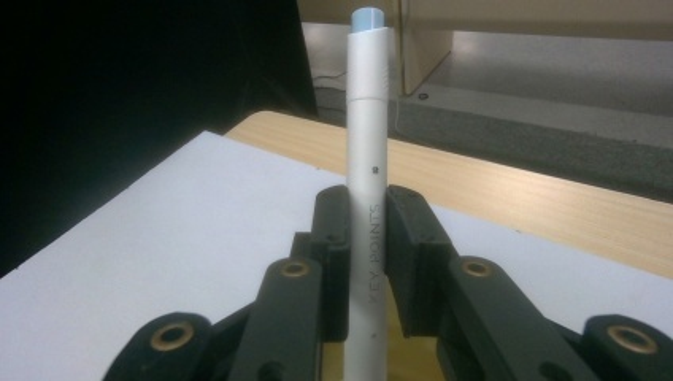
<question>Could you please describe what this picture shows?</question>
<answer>A black gripper holds a slim white marker with a light blue tip upright above a white sheet on a light wooden table, with a dark area to the left and a grey floor behind.</answer>
<question>i need the depth for the white marker near (369, 159)
In cm, please. A rough figure will do.</question>
<answer>9 centimeters</answer>
<question>Measure the straight-line distance from the white marker near (369, 159) to the spot at (469, 137). In cm, please. A rough figure will do.</question>
<answer>145 centimeters</answer>
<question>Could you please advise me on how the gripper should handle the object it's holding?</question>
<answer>Keep a gentle but steady grip on both sides of its slim barrel so it doesn't slip or get crushed.</answer>
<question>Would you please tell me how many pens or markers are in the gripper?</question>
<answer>There is one in the gripper.</answer>
